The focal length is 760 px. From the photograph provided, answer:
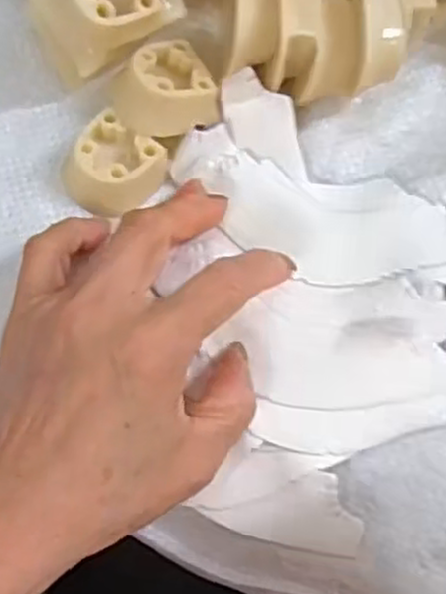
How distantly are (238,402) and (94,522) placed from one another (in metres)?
0.065

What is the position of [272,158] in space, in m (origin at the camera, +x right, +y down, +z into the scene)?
(0.020, -0.056, 0.310)

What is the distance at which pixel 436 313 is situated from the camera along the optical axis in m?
0.285

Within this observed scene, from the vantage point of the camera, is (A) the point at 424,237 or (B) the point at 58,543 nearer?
(B) the point at 58,543

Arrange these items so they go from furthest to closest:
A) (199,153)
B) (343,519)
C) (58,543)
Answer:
1. (199,153)
2. (343,519)
3. (58,543)

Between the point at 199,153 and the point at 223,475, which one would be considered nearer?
the point at 223,475

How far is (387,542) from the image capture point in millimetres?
272

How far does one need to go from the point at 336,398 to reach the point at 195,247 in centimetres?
7.9

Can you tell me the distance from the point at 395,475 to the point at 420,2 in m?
0.178

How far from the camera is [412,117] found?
1.065 ft

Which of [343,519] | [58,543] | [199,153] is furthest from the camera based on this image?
[199,153]

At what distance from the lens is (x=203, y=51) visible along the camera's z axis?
0.326m

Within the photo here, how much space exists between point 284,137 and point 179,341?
115mm

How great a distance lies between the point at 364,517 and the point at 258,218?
0.120 m

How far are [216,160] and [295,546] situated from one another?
153mm

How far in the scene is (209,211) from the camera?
285 millimetres

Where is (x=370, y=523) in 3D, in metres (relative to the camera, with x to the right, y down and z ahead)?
(0.053, 0.082, 0.273)

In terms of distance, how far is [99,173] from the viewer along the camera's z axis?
0.292 metres

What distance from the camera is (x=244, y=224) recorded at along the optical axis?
30.2 cm

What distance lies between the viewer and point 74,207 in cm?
30.6

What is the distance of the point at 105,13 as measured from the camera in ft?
0.912

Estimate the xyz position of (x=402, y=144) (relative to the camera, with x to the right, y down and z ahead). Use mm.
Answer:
(74, -63, 321)
